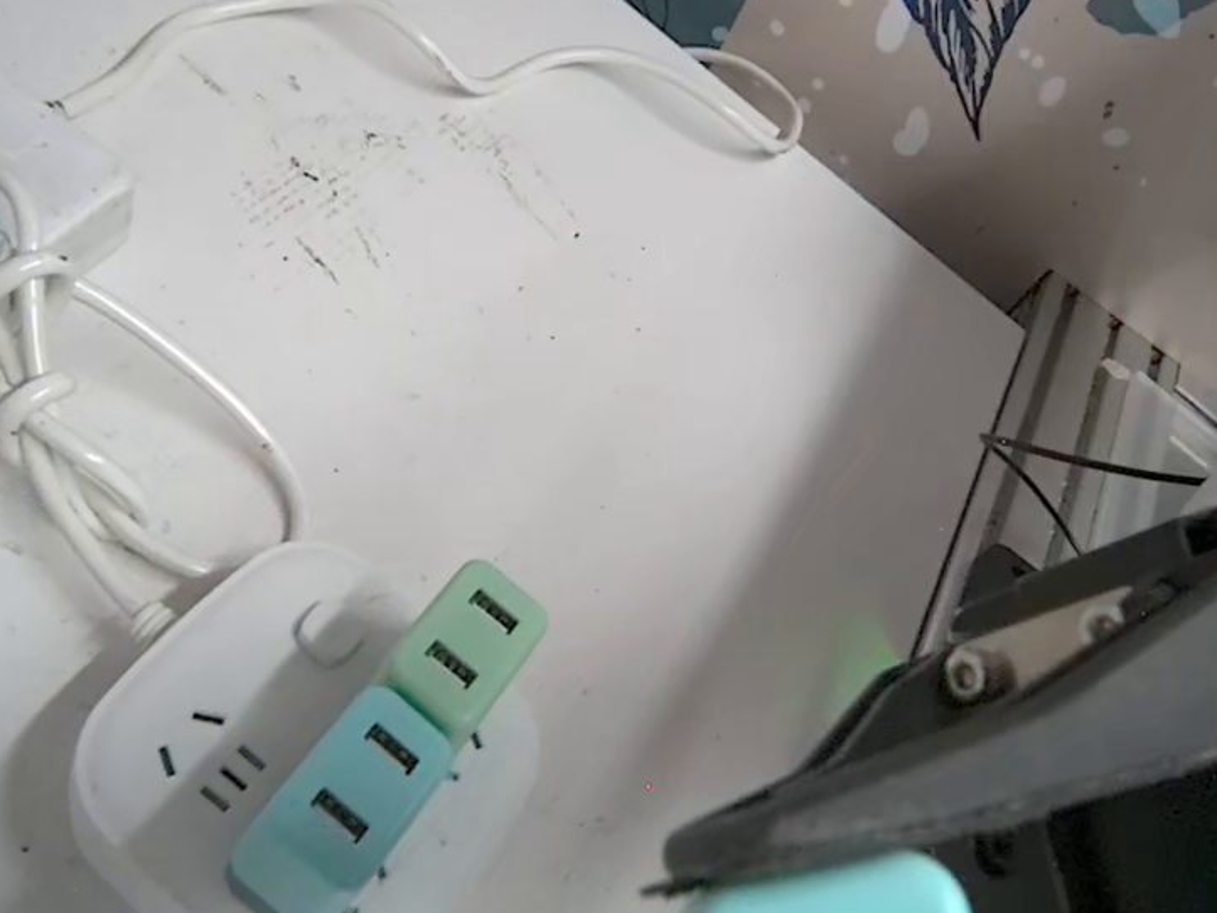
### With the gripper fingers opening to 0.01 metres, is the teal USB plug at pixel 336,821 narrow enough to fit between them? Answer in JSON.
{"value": false}

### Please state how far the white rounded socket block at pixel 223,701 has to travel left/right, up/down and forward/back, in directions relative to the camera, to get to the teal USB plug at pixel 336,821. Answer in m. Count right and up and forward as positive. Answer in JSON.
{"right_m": 0.042, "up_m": -0.016, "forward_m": -0.048}

